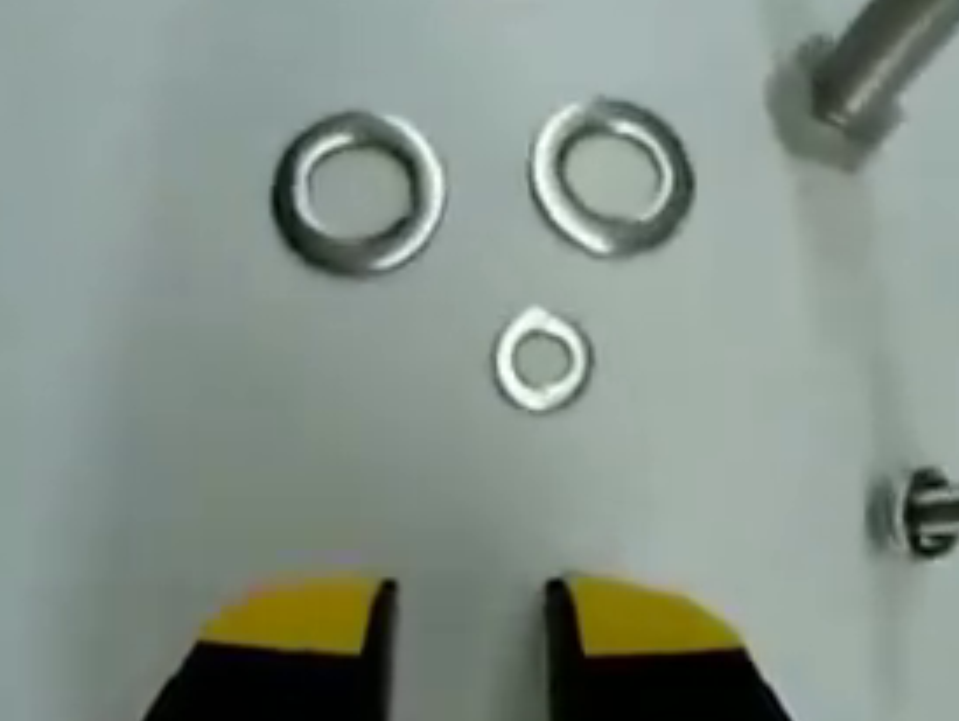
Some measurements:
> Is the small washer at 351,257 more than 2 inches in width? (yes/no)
no
